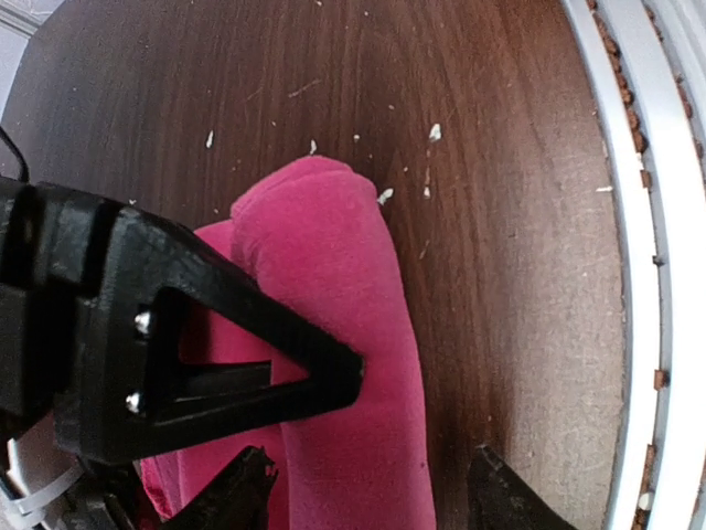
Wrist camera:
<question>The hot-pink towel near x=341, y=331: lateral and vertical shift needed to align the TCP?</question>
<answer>0.7 centimetres left, 2.9 centimetres up</answer>
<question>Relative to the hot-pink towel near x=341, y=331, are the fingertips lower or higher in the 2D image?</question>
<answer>lower</answer>
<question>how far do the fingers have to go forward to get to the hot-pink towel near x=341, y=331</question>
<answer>about 2.7 centimetres</answer>
